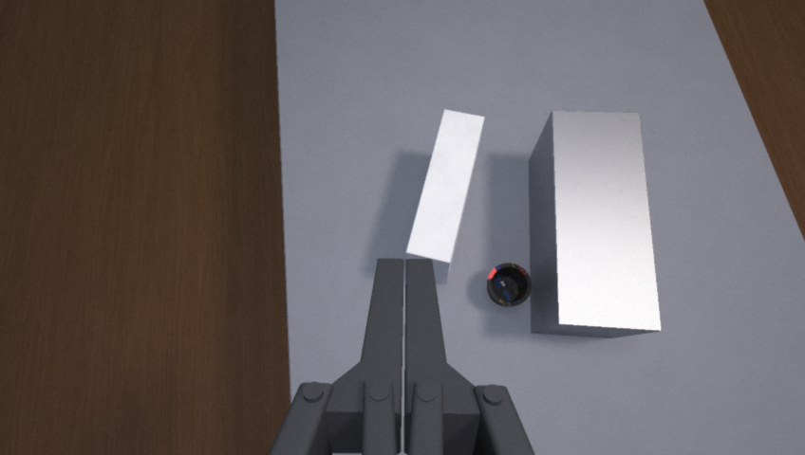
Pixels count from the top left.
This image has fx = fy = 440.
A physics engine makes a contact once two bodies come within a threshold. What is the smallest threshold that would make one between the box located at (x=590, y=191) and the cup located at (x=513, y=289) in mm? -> 7
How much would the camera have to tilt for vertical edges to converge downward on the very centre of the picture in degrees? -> 18
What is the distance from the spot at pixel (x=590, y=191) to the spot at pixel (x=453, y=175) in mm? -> 131
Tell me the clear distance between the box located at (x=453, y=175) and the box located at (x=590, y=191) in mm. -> 67
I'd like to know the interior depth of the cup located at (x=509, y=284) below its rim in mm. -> 33
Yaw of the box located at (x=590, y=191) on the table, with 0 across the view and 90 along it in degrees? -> 86
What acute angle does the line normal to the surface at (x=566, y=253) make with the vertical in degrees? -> 0
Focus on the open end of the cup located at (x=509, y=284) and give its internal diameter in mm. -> 38
